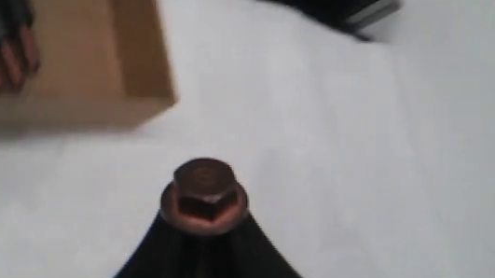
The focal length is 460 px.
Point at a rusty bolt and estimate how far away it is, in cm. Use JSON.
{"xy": [206, 184], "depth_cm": 9.4}
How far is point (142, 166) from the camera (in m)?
0.357
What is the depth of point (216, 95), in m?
0.449
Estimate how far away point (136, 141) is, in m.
0.360
